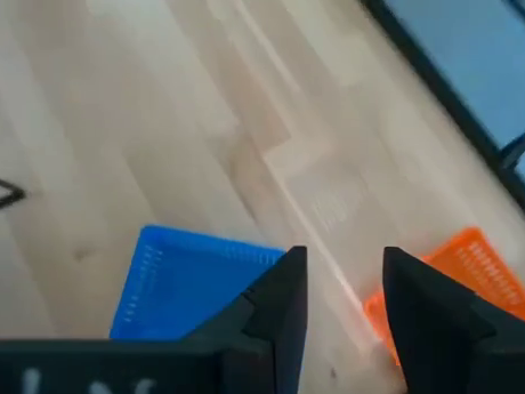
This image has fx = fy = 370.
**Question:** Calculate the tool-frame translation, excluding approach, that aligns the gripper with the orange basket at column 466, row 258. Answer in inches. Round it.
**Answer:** right: 7 in; down: 6 in

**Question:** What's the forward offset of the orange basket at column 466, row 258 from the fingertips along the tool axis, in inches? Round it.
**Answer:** 11 in

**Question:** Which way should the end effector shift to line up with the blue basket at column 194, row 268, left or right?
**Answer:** left

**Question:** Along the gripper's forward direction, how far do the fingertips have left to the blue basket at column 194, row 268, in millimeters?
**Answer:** 260 mm

